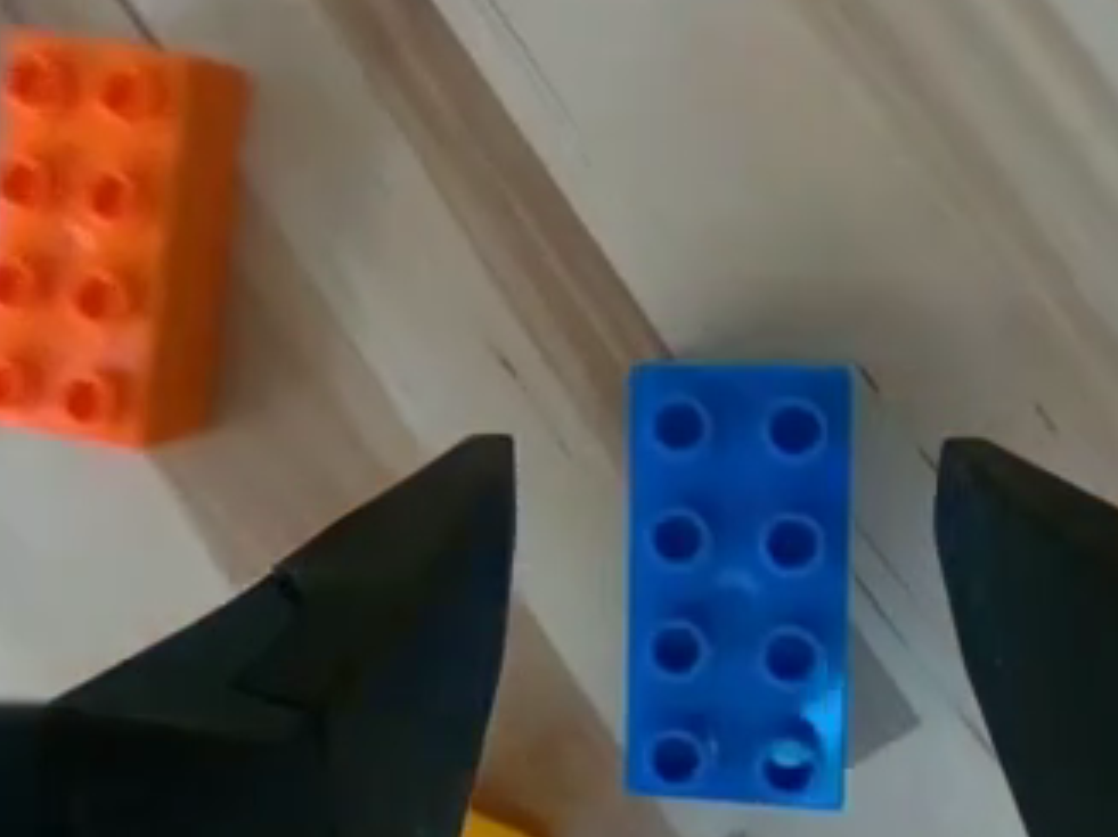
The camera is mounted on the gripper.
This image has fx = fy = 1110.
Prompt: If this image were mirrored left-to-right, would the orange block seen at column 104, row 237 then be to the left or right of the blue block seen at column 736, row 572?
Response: Right.

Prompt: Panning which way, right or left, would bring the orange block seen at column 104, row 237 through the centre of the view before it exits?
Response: Left.

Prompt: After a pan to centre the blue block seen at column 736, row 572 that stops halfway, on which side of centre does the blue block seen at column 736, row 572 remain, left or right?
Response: Right.

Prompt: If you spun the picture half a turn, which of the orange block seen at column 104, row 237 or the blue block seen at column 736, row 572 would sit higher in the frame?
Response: The blue block.

